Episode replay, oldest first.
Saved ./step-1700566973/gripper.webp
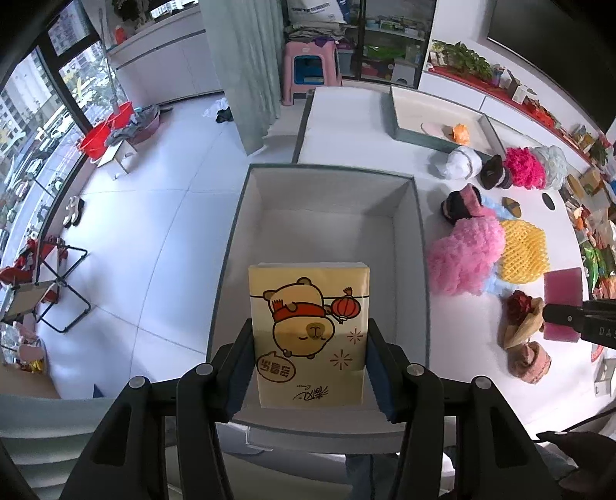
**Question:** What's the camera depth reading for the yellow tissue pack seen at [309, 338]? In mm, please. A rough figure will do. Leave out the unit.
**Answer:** 95

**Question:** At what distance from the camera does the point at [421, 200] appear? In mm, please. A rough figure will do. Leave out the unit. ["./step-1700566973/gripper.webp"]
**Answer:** 338

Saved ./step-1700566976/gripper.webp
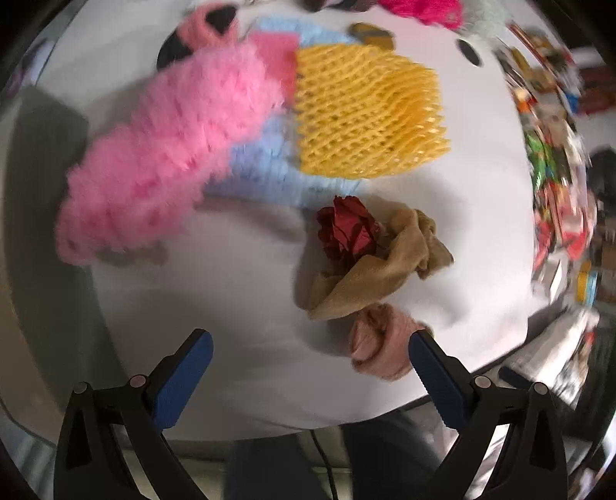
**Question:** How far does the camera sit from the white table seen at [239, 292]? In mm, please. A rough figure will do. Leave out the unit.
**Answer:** 130

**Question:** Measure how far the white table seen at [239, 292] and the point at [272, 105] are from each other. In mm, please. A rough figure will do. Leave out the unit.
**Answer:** 109

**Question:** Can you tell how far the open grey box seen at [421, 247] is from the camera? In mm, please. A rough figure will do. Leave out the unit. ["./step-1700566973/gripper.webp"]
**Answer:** 233

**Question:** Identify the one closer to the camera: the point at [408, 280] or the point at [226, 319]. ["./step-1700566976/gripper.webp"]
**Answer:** point at [226, 319]

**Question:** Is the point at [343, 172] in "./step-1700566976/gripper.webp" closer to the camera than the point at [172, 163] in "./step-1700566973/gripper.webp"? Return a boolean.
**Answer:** true

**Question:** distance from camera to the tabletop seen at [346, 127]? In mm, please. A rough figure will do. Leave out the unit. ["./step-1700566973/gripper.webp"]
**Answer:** 413

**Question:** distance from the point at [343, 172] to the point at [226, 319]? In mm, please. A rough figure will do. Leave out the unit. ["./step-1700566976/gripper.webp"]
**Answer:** 109

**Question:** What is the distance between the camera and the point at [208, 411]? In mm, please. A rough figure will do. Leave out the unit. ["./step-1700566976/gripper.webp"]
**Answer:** 136

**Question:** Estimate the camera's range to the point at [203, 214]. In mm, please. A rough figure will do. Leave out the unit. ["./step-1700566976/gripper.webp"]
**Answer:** 119

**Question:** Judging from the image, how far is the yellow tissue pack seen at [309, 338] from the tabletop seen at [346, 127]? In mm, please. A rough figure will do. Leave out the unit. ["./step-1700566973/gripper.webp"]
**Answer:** 442

